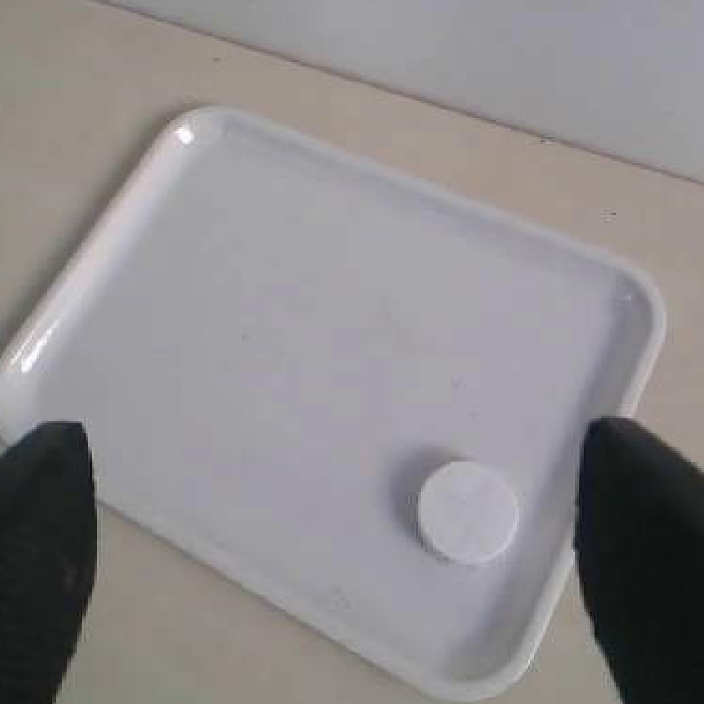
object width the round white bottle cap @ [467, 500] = 1.5 inches
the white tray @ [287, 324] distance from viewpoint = 16.8 inches
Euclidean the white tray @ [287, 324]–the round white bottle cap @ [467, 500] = 4.4 inches
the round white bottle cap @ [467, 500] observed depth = 14.6 inches
